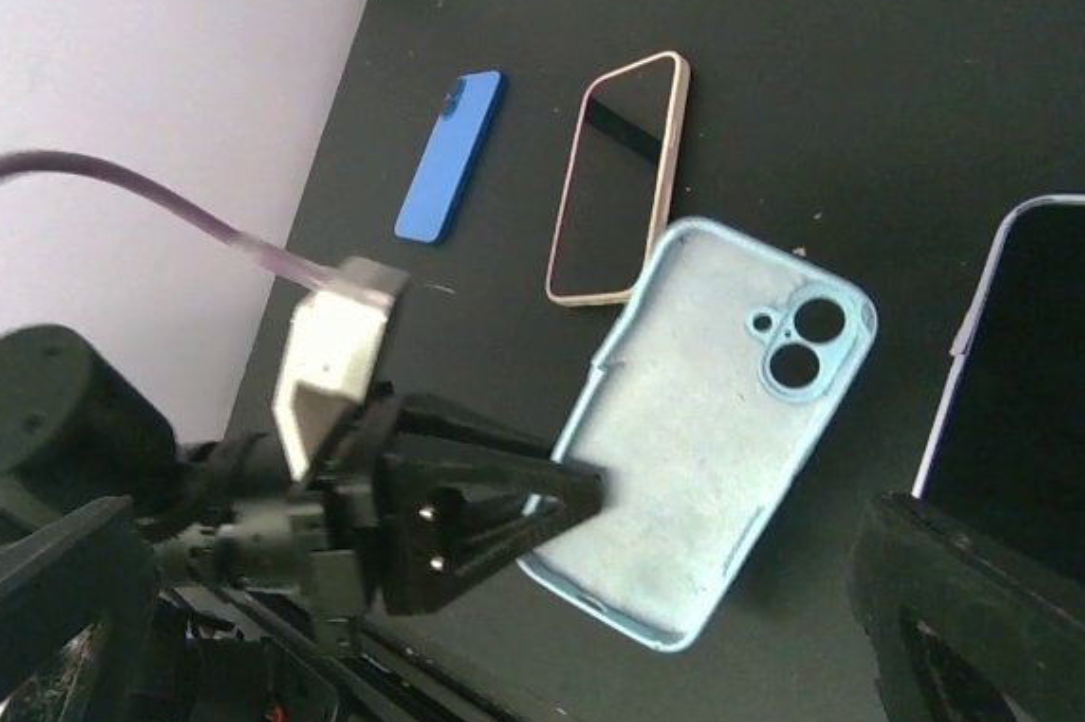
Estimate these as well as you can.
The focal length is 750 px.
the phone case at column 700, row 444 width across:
3.0 inches.
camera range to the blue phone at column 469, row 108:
23.2 inches.
